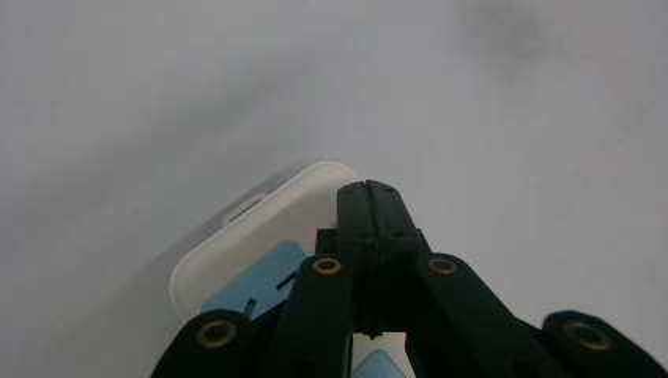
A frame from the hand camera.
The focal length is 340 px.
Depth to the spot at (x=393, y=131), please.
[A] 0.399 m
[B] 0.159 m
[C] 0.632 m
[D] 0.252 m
B
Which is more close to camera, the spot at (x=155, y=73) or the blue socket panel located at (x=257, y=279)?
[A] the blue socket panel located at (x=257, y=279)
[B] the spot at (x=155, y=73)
A
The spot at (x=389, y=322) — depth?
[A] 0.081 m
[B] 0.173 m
A
